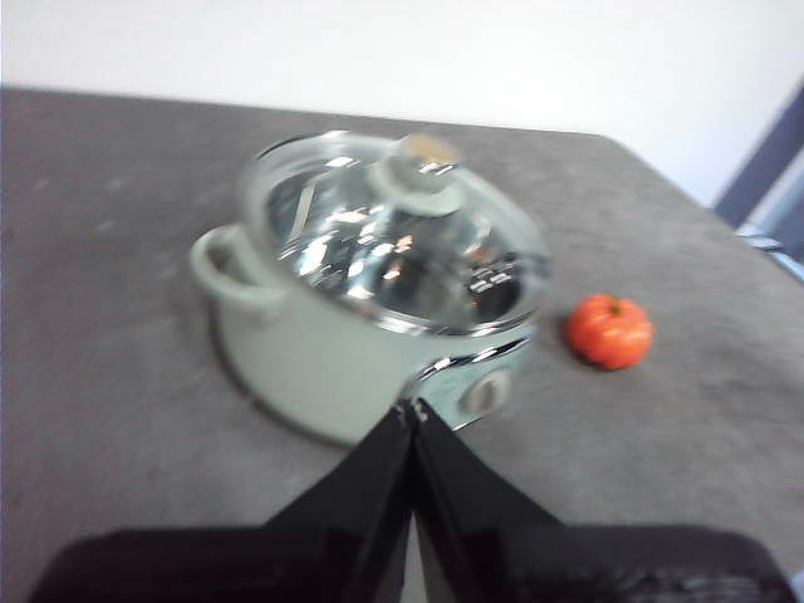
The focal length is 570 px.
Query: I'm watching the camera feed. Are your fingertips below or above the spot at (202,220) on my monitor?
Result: Below
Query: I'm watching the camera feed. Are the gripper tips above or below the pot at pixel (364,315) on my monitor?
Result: Below
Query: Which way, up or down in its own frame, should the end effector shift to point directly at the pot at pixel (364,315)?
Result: Down
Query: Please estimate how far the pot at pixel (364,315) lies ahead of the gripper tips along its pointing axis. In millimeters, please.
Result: 198 mm
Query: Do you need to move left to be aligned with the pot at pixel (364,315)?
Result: Yes
